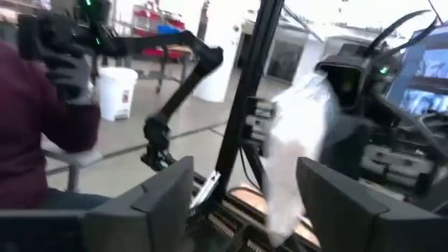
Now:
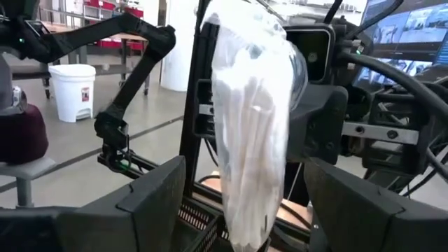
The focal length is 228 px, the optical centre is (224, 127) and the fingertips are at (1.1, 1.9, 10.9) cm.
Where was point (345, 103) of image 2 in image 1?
[368, 135]
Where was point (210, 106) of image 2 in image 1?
[255, 119]
